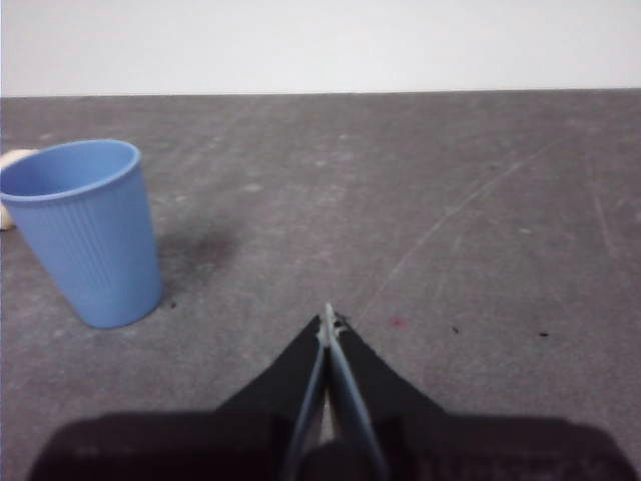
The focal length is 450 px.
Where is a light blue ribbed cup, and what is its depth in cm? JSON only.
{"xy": [74, 197], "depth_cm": 23.9}
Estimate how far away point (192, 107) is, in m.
0.711
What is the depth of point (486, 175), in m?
0.455
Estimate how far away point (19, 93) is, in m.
0.793
